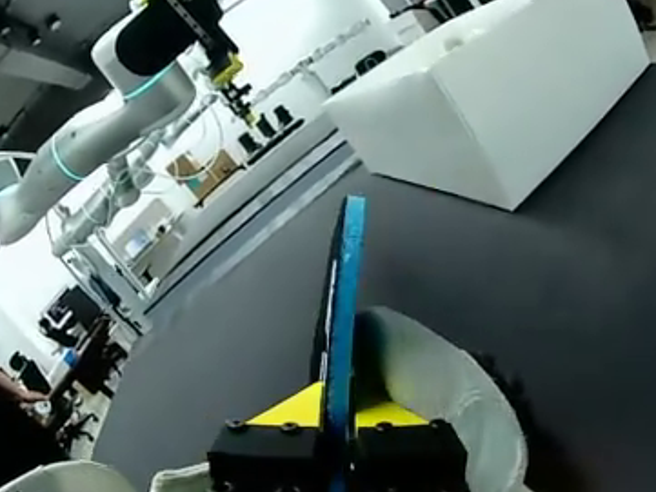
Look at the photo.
Q1. Check: the shoe at (449, 382) nearer than 20 centimetres to camera? True or false?
A1. true

Q2. Check: point (367, 171) nearer than 200 centimetres to camera? True or false?
A2. true

Q3. Check: point (275, 416) nearer than 20 centimetres to camera? True or false?
A3. true

Q4. Check: point (547, 293) nearer than 50 centimetres to camera? True or false?
A4. true

Q5. Check: point (126, 311) nearer than 300 centimetres to camera? True or false?
A5. true

Q6. Check: point (582, 307) nearer than 40 centimetres to camera? True or false?
A6. true

Q7. I'm trying to tell which is farther from the camera, point (546, 204) or point (546, 349).
A7. point (546, 204)

Q8. Determine the distance from point (547, 293) to the shoe at (449, 382). Answer in centimetres. Digits only.
A8. 14.9

